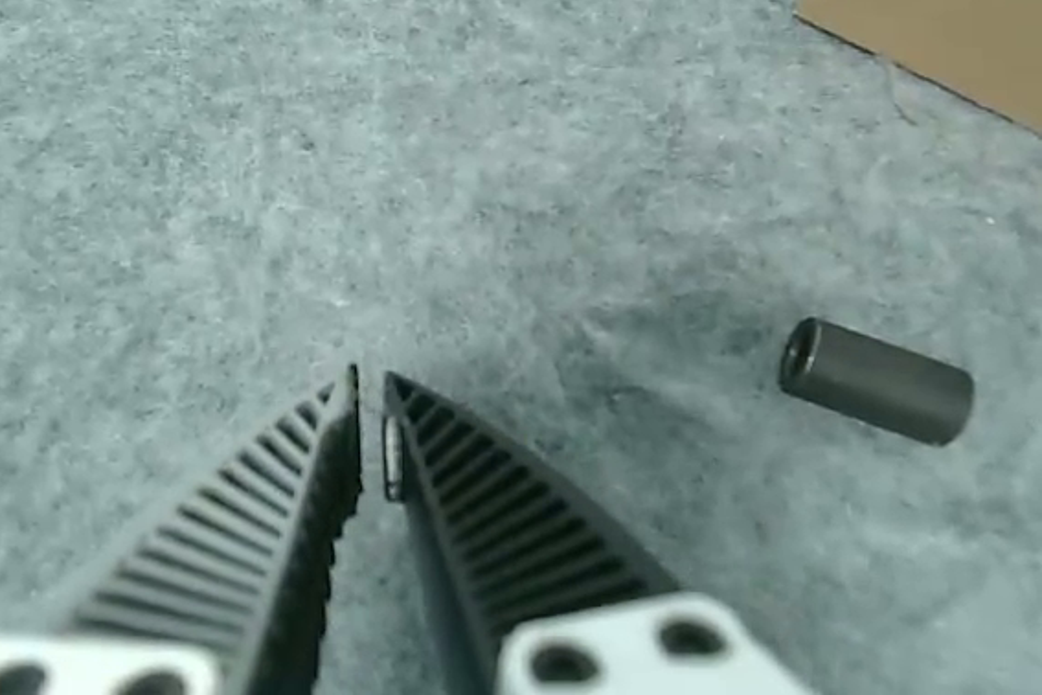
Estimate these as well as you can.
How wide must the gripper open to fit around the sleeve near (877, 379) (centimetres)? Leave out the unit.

1.7

